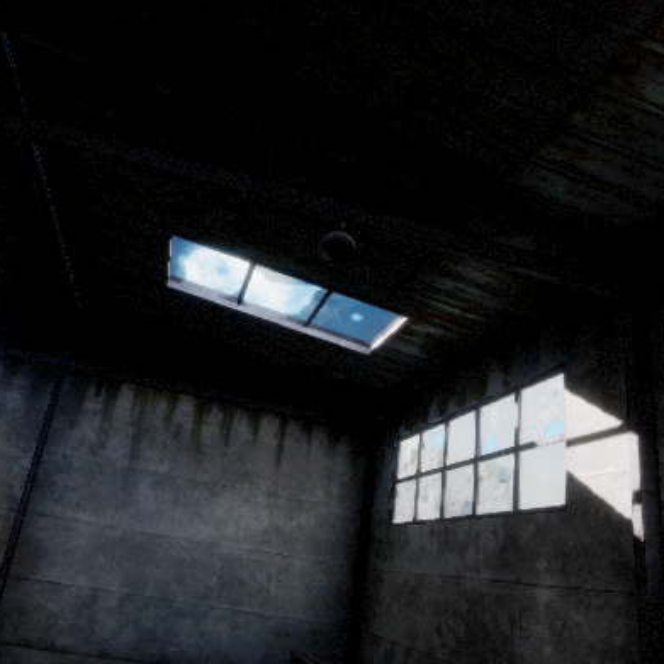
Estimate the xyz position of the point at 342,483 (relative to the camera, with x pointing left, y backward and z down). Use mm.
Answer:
(-228, -13450, 3839)

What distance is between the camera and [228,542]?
39.4 feet

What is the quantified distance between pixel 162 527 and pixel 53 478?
8.85ft

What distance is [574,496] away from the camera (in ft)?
23.8

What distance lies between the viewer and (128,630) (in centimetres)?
1064

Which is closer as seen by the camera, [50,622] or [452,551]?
[452,551]

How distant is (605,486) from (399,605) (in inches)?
223

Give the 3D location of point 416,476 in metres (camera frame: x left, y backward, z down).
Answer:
(-1.78, -11.65, 3.13)

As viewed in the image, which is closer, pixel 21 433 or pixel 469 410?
pixel 469 410

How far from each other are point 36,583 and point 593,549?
10469 millimetres

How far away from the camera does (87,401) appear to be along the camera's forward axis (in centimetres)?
1219

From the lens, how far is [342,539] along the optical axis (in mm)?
12918

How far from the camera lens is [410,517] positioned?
32.0 meters

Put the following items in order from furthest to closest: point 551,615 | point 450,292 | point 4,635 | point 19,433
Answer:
point 19,433, point 4,635, point 450,292, point 551,615

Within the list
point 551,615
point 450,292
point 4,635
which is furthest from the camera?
point 4,635

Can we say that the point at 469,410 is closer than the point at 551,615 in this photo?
No

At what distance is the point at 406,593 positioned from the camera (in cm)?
1058

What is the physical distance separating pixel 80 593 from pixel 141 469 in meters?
2.95

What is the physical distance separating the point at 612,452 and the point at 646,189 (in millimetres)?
3003

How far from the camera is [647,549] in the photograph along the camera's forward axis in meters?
5.85

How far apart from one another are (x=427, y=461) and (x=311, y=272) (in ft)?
86.6

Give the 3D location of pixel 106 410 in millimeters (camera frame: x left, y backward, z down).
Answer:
(5385, -12257, 1872)

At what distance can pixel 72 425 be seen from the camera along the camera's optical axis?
39.0 feet
